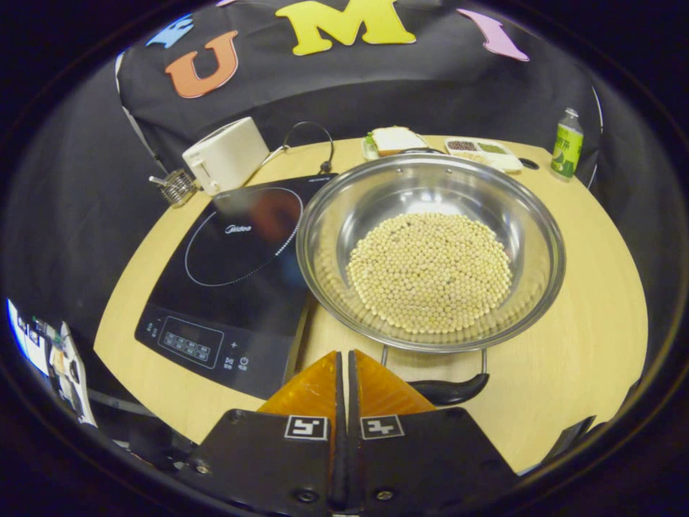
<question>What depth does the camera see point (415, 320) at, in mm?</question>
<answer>209</answer>
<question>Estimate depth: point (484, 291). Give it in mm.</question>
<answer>210</answer>
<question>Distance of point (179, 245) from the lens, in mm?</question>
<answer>324</answer>
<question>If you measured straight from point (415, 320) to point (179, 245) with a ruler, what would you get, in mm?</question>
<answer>381</answer>
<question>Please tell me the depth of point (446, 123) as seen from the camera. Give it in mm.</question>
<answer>566</answer>
